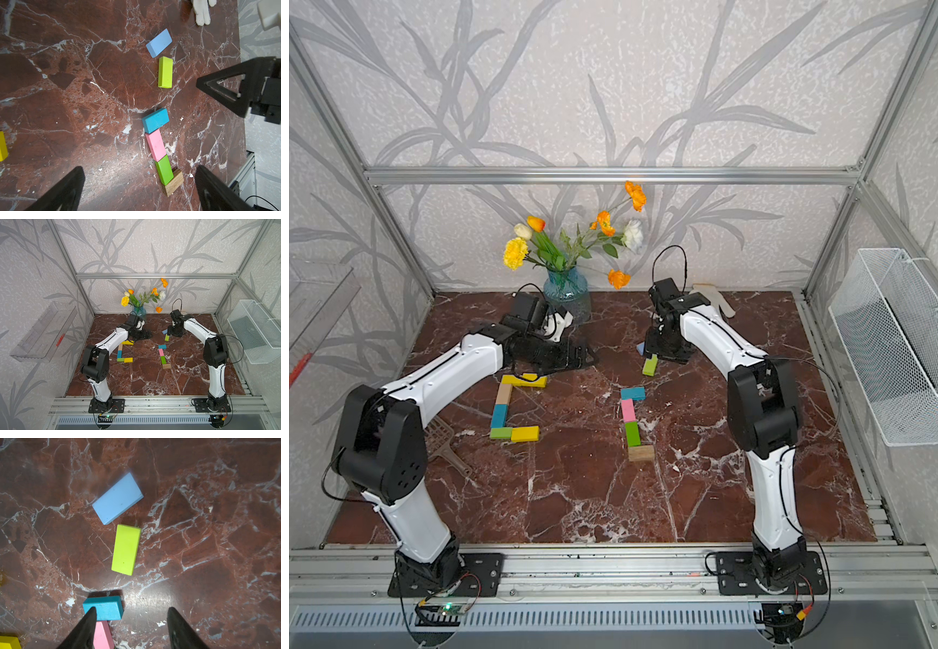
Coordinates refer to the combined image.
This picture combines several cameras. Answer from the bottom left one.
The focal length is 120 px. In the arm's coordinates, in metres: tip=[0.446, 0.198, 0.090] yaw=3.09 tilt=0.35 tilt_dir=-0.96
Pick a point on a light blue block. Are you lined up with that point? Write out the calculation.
Light blue block: at (117, 498)
Going straight down, the gripper lands at: (144, 570)
Gap right in the picture ~ -0.034 m
Gap up in the picture ~ 0.090 m
Picture right, in the arm's axes = (cos(yaw), sin(yaw)) = (cos(3.09), sin(3.09)) = (-0.999, 0.052)
Picture up, in the arm's axes = (-sin(yaw), cos(yaw)) = (-0.052, -0.999)
Move = gap right * picture right + gap up * picture up = -0.034 * (-0.999, 0.052) + 0.090 * (-0.052, -0.999) = (0.029, -0.092) m
Goal = tip + move = (0.446, 0.198) + (0.029, -0.092) = (0.475, 0.106) m
Length of the move = sqrt(0.029**2 + (-0.092)**2) = 0.096 m
Lined up (within 0.02 m)? 0.096 >= 0.02, so no
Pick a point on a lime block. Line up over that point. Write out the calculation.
Lime block: at (126, 549)
Going straight down, the gripper lands at: (144, 570)
Gap right in the picture ~ -0.023 m
Gap up in the picture ~ 0.031 m
Picture right, in the arm's axes = (cos(yaw), sin(yaw)) = (cos(3.09), sin(3.09)) = (-0.999, 0.052)
Picture up, in the arm's axes = (-sin(yaw), cos(yaw)) = (-0.052, -0.999)
Move = gap right * picture right + gap up * picture up = -0.023 * (-0.999, 0.052) + 0.031 * (-0.052, -0.999) = (0.021, -0.032) m
Goal = tip + move = (0.446, 0.198) + (0.021, -0.032) = (0.467, 0.166) m
Length of the move = sqrt(0.021**2 + (-0.032)**2) = 0.038 m
Lined up before the move (within 0.02 m)? 0.038 >= 0.02, so no
